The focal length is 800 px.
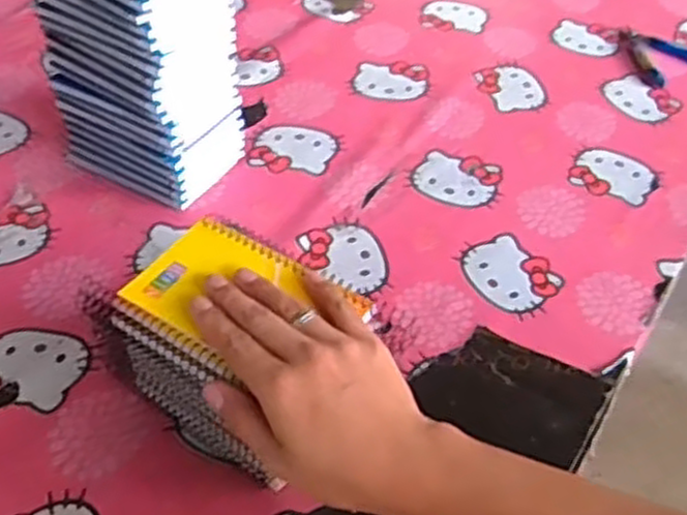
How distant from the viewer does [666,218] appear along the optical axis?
2.459 feet

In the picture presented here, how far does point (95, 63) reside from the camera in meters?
0.663

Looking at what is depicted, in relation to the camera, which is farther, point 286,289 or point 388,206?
point 388,206

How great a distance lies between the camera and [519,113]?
0.849 metres

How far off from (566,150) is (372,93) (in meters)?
0.213

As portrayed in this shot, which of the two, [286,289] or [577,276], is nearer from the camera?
[286,289]

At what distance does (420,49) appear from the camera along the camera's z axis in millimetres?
929

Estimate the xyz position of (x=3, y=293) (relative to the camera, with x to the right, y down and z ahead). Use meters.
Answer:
(-0.268, 0.028, 0.651)

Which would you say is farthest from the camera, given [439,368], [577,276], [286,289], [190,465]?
[577,276]

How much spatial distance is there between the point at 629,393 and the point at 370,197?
1081 millimetres

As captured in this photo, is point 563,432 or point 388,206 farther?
point 388,206

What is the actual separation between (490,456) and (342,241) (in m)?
0.311

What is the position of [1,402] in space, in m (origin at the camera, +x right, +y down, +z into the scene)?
(-0.241, 0.103, 0.580)

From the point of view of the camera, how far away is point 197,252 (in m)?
0.516

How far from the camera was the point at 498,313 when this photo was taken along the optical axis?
2.152 feet

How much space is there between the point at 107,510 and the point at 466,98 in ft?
1.819

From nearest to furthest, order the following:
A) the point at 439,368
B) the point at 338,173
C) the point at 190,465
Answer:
1. the point at 190,465
2. the point at 439,368
3. the point at 338,173

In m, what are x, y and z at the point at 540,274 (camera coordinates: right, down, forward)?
(0.172, 0.015, 0.688)

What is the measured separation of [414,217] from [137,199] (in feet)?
0.819

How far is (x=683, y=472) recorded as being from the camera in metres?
1.546

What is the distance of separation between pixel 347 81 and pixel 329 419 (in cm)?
53.2

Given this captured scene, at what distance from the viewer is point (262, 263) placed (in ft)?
1.674

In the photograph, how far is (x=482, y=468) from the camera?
419 mm
